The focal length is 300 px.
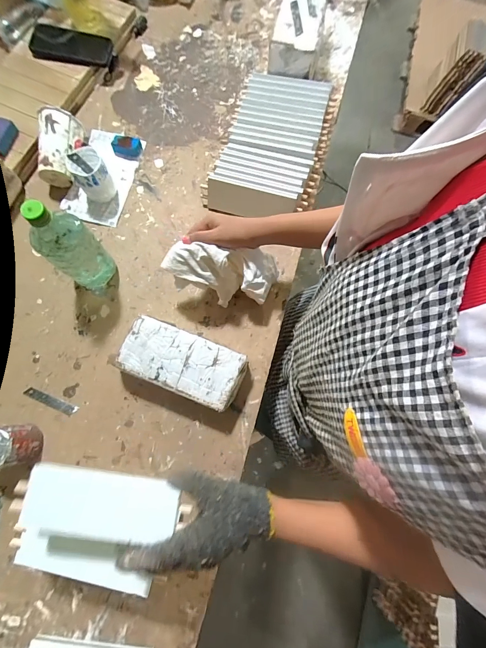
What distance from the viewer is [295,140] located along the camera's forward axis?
62.8cm

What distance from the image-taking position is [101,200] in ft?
2.132

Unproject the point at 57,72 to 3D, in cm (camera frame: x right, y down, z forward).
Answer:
(-44.3, -60.2, 71.7)

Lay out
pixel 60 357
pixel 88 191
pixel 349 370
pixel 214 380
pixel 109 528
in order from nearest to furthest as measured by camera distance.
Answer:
pixel 349 370 → pixel 109 528 → pixel 214 380 → pixel 60 357 → pixel 88 191

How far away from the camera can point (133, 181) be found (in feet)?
2.208

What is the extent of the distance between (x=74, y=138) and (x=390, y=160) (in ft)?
2.298

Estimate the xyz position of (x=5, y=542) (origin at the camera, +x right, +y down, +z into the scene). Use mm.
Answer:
(-381, 350, 480)

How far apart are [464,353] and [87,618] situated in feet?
2.061

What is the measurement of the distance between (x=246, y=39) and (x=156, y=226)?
25.34 inches

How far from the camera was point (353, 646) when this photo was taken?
114.3 cm

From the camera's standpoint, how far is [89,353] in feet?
1.842

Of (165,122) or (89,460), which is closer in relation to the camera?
(89,460)

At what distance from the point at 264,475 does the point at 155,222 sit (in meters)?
1.089

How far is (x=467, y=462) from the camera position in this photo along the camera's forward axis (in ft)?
0.552

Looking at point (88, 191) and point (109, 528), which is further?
point (88, 191)

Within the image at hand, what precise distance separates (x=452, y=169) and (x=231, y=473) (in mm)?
492

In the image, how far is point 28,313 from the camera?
1.924 feet

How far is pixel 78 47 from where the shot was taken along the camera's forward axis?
0.737 m

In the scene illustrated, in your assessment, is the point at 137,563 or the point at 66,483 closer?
the point at 137,563

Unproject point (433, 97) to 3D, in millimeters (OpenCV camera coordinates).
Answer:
(1077, -1279, 1692)

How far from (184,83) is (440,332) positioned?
2.982 ft

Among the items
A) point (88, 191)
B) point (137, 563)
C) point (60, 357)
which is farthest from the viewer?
point (88, 191)

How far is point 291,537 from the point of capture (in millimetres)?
354
